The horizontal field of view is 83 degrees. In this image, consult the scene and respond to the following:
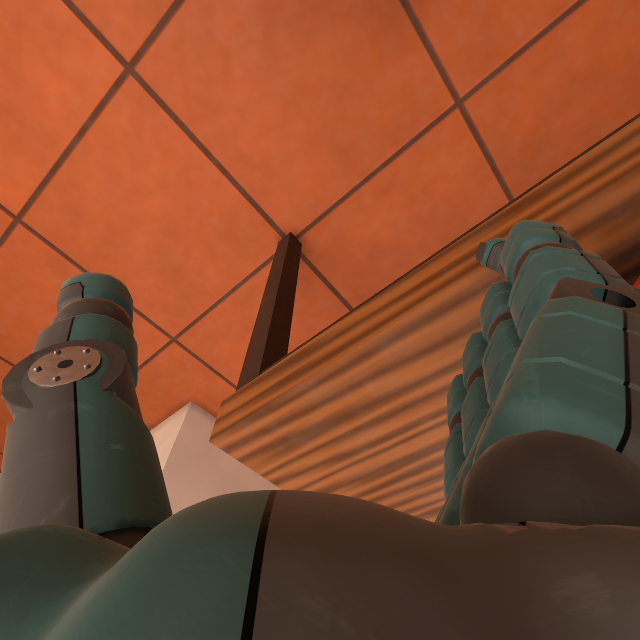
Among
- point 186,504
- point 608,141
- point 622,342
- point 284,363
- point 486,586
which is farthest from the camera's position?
point 186,504

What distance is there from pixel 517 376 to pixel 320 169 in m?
1.109

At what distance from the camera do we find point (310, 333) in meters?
1.397

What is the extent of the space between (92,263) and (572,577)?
147.0 centimetres

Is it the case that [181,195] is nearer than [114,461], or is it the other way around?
[114,461]

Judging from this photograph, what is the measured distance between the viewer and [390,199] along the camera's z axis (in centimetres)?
111.9

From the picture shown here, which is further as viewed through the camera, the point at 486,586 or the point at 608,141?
the point at 608,141

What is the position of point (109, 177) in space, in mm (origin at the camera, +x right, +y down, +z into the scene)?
(-634, -429, 1090)

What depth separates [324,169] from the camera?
3.519 feet

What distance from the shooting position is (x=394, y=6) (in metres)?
0.871

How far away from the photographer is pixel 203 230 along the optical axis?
3.862ft

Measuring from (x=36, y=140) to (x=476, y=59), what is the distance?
4.028ft

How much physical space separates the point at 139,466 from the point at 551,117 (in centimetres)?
128.0

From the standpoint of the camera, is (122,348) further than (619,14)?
No

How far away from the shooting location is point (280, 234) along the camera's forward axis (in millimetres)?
1182

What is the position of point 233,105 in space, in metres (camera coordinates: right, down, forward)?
(-0.236, -0.585, 0.985)

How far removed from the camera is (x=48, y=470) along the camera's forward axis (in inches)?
3.11

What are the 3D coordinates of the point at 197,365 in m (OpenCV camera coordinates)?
(-0.504, 0.187, 1.489)

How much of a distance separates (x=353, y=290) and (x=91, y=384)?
121.2 centimetres

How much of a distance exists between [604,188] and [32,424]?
43.7 centimetres

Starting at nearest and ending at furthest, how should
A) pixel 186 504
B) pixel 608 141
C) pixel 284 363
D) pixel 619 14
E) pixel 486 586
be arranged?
pixel 486 586 < pixel 608 141 < pixel 284 363 < pixel 619 14 < pixel 186 504

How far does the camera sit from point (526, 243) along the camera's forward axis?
0.440ft

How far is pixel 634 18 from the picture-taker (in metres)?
0.880
